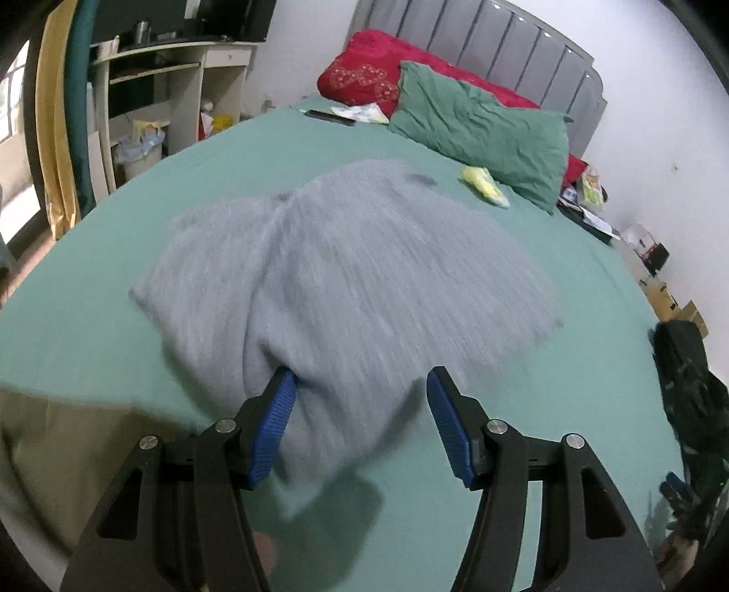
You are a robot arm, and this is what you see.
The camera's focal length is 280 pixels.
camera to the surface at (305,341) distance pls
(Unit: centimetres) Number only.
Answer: 11.7
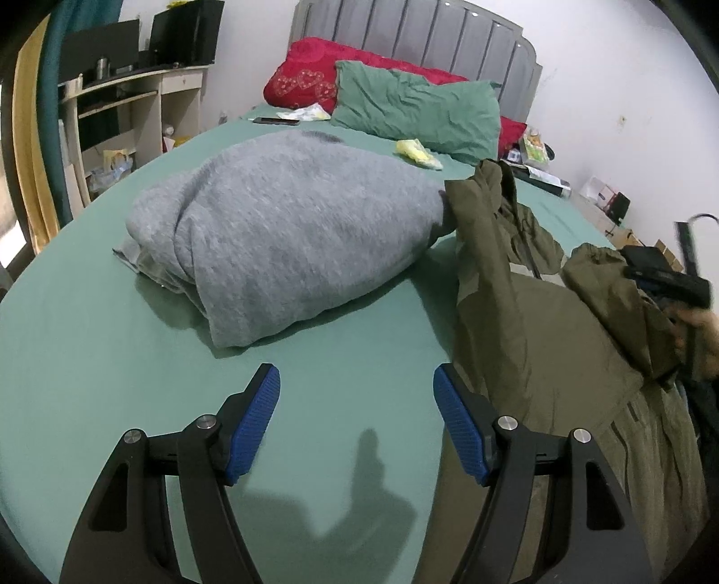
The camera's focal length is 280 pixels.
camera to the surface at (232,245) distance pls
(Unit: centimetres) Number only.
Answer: 15.6
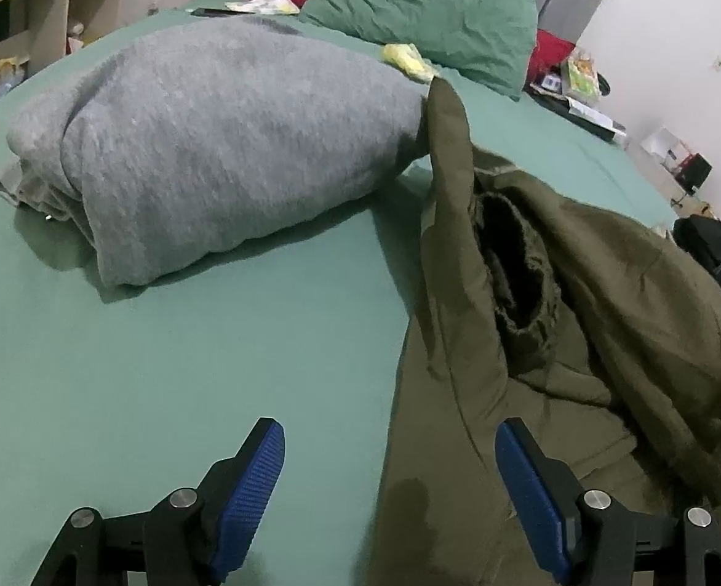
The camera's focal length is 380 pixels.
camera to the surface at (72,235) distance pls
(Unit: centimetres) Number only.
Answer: 19.9
